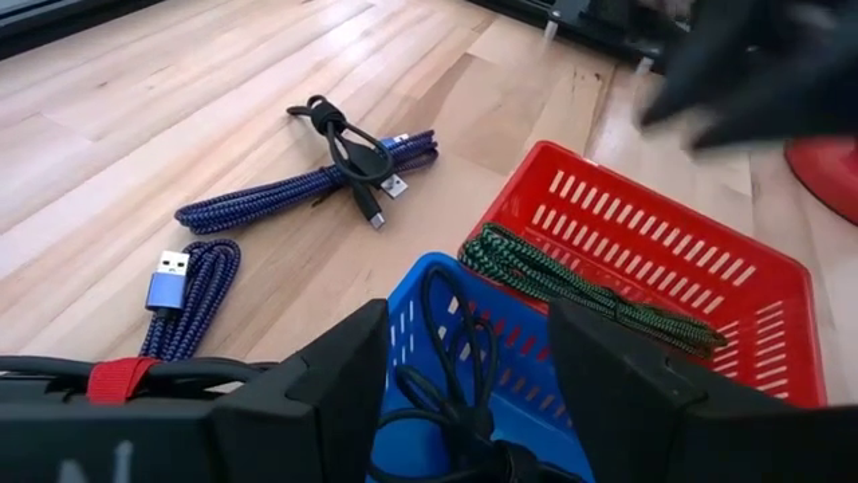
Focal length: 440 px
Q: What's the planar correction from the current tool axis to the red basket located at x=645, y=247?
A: 11.1 centimeters right, 3.0 centimeters down
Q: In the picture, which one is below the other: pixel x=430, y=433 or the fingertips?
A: pixel x=430, y=433
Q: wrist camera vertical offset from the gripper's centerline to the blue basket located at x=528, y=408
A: 8.5 centimeters down
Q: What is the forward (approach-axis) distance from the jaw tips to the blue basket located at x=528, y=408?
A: 6.8 centimeters
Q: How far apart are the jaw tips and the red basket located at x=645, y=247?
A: 17.8 centimeters
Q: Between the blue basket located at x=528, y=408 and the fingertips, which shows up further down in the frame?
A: the blue basket located at x=528, y=408
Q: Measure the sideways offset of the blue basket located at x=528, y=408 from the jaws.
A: 3.5 centimeters right
